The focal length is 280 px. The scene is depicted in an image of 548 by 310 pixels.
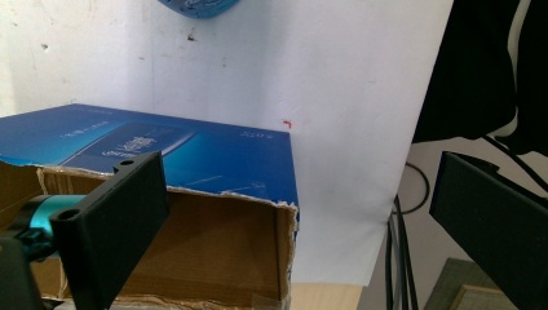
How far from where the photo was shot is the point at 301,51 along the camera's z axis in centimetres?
29.1

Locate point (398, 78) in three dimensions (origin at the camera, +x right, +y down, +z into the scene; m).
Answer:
(0.133, -0.083, 0.299)

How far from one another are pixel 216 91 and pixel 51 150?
163 mm

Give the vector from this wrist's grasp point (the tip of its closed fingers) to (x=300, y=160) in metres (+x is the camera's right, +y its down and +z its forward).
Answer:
(0.021, -0.001, 0.217)

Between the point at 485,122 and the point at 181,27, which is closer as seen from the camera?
the point at 181,27

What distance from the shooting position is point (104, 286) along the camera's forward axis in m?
0.064

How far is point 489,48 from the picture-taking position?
366mm

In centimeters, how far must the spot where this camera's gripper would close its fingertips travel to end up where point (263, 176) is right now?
8.5

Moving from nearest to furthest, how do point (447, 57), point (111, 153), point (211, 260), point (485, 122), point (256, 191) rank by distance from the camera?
1. point (256, 191)
2. point (111, 153)
3. point (211, 260)
4. point (447, 57)
5. point (485, 122)

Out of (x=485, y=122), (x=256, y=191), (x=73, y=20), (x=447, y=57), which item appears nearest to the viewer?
(x=256, y=191)

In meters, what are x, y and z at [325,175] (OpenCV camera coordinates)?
(0.061, 0.024, 0.337)

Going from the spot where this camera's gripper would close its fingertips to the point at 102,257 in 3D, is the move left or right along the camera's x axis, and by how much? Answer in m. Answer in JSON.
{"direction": "left", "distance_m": 0.049}

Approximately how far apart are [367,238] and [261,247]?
0.549 feet

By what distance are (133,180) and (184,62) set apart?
0.249 meters

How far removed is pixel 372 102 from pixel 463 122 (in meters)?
0.200

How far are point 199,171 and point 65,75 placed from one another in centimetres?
23.1

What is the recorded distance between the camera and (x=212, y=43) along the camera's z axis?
11.39 inches

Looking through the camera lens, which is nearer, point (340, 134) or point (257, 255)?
point (257, 255)

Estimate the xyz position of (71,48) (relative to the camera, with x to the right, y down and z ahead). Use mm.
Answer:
(-213, -112, 292)

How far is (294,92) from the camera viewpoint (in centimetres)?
30.5

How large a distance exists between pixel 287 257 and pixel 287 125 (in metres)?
0.164

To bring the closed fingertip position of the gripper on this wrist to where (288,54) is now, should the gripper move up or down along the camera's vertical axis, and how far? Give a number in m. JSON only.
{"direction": "up", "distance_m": 0.112}

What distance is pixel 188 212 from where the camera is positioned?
0.310 meters

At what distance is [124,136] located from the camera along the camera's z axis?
9.02 inches

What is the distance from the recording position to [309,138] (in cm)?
32.2

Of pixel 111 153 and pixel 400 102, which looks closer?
pixel 111 153

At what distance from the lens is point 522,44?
34.7cm
